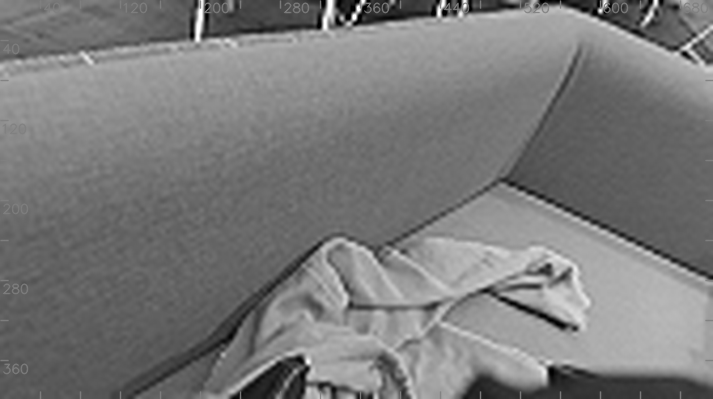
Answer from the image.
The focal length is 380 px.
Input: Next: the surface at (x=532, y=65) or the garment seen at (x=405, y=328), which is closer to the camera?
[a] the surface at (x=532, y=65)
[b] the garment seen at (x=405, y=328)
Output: b
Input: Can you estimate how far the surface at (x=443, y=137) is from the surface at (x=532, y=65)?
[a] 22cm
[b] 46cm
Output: a
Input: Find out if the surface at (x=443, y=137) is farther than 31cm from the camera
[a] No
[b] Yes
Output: b
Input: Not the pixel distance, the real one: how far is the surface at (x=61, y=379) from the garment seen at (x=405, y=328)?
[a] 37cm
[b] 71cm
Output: a
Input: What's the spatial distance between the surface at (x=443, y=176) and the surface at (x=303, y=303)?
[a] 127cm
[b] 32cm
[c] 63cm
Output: b
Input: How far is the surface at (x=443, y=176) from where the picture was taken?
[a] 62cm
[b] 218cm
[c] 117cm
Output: a
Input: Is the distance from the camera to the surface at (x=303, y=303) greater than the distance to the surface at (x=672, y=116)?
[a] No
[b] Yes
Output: a
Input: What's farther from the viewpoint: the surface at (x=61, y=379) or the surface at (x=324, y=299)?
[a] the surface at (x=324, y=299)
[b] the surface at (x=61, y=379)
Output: a
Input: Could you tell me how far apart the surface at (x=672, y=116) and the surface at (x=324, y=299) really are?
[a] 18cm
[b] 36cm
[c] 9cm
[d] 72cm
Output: d
